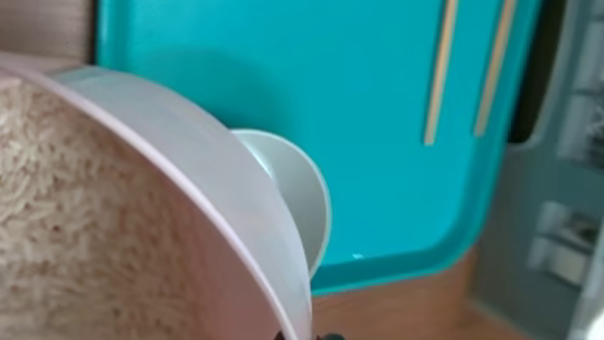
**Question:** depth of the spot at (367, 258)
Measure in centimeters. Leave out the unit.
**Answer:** 38.5

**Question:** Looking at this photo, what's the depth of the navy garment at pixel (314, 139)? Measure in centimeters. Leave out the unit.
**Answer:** Can't see any navy garment.

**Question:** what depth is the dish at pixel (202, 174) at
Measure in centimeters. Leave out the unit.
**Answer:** 8.1

